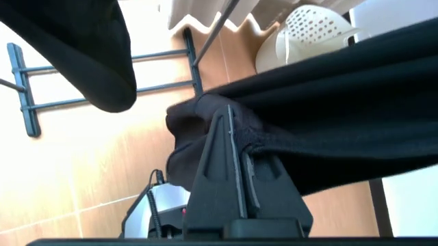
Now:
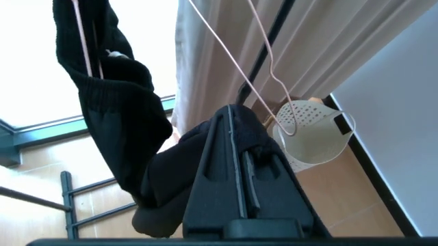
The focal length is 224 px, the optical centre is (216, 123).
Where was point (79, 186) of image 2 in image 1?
[33, 66]
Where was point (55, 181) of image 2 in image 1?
[1, 53]
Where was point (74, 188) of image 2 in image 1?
[27, 66]
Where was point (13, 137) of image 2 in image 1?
out of view
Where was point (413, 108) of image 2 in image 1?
out of view
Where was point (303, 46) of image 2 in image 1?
out of view
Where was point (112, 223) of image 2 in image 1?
[77, 112]
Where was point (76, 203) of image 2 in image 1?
[31, 84]
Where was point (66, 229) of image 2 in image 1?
[21, 110]
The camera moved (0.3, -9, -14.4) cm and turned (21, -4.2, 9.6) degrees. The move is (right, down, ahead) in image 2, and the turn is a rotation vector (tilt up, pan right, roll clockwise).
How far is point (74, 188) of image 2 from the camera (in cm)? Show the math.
Same point in image 1: (27, 66)
Lens distortion: small
Without the rotation = (27, 66) rotated by (-21, 4.2, -9.6) degrees = (54, 179)
Disparity in x = 54 - 74 = -20 px
Pixels from centre = 54 - 216 = -162 px
Depth = (focal length * move right - pixels from centre * move ahead) / disparity = (224 * 0.3 - (-162) * (-14.4)) / (-20) = (67.2 - 2332.8) / (-20) = -2265.6 / (-20) = 113.3 cm
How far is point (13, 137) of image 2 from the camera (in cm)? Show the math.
Same point in image 1: out of view, so can't triangulate
Depth by eye ≈ 117.2 cm
